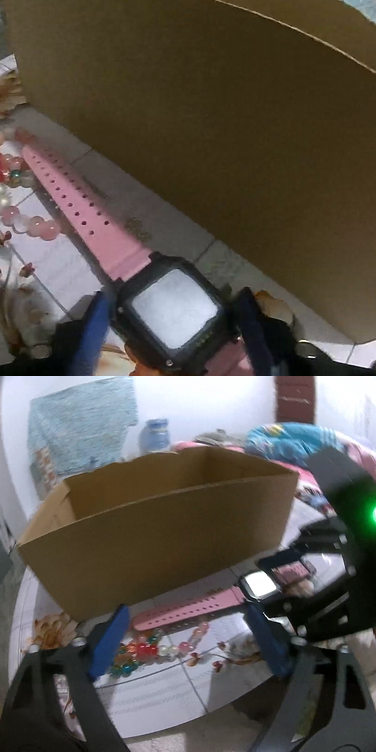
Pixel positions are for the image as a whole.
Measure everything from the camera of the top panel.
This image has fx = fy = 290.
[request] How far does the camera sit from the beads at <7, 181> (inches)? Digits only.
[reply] 5.8
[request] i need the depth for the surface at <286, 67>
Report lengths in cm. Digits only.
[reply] 6.8
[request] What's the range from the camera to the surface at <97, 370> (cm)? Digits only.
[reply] 9.8
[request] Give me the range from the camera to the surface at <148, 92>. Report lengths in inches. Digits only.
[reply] 4.3
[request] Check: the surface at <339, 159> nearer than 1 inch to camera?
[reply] no
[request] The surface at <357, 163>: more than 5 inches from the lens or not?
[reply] no
